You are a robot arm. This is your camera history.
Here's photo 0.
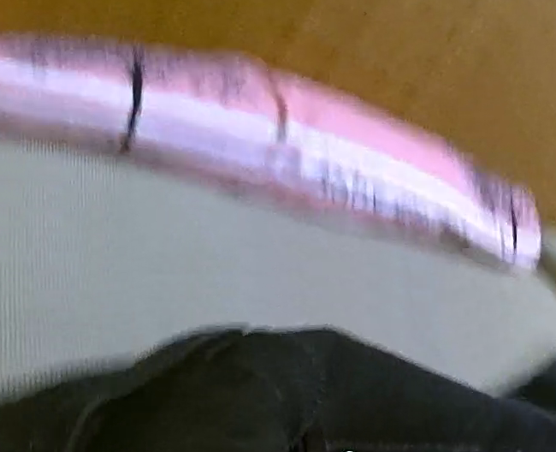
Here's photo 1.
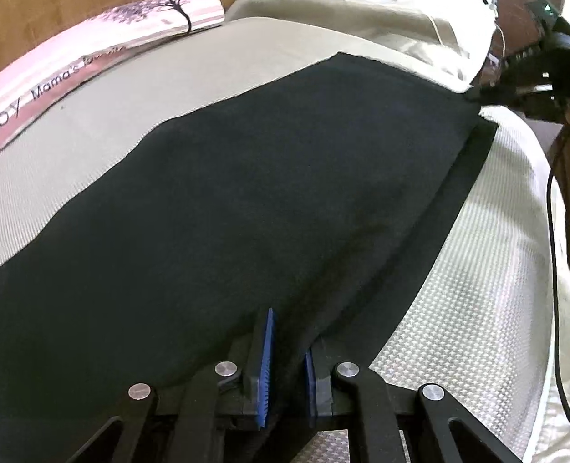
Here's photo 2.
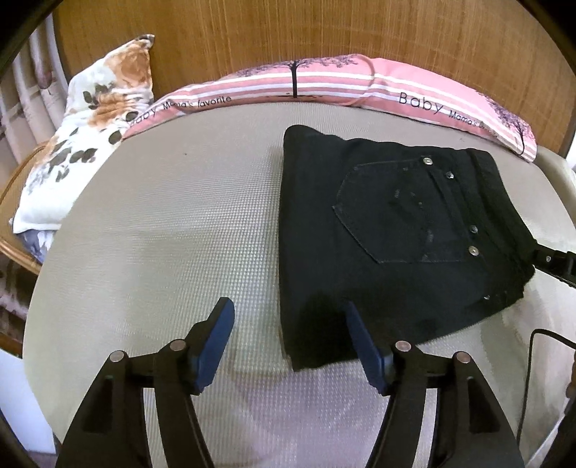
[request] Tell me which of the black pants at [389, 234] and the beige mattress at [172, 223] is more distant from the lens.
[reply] beige mattress
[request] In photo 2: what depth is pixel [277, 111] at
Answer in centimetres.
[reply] 34.3
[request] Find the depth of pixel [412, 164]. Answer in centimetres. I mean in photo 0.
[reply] 61.7
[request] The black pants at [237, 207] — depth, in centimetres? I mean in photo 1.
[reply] 16.7
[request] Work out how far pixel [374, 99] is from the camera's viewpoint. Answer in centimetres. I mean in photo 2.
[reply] 32.1
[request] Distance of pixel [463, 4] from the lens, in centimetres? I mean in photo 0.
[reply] 66.7
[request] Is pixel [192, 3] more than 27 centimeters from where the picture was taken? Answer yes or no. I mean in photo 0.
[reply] Yes
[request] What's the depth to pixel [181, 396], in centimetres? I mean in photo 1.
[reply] 6.7
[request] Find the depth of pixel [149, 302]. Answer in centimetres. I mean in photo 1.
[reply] 13.2
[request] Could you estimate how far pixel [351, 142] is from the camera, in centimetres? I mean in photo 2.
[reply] 21.9
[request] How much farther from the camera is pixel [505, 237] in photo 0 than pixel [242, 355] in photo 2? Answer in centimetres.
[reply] 59.6
